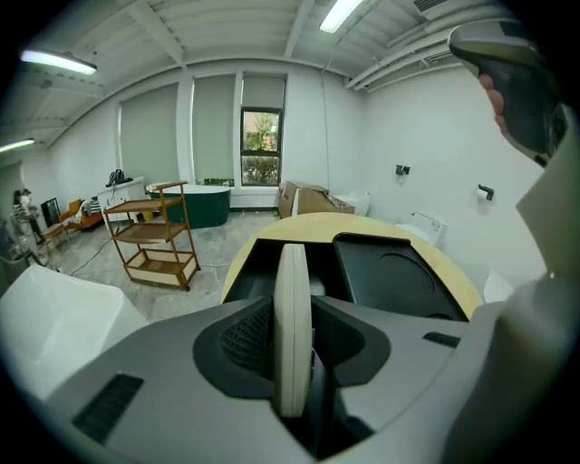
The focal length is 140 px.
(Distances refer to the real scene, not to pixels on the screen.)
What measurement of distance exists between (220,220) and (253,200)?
0.864 m

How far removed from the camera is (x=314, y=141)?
2512mm

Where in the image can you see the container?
(253, 273)

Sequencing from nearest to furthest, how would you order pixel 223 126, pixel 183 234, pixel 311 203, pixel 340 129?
pixel 311 203 < pixel 183 234 < pixel 223 126 < pixel 340 129

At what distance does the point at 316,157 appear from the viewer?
2670 mm

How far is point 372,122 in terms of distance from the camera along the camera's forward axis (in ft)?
7.221

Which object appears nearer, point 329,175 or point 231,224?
point 231,224

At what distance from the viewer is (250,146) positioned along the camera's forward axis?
8.264ft

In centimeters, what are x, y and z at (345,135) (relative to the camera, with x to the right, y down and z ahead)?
(125.2, -210.8, 251.2)

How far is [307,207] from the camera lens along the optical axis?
5.111 ft

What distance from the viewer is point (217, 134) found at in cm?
221.7

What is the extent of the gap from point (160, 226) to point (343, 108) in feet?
12.080

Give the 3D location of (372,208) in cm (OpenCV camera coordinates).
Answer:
(167.9, -45.0, 245.8)

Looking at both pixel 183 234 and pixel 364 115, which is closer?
pixel 183 234

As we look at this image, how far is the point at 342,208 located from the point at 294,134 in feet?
6.186

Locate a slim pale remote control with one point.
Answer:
(294, 325)

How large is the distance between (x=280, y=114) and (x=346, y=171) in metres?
1.917

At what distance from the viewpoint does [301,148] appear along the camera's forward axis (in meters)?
2.541

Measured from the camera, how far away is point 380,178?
221.9cm

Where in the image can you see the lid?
[400,282]
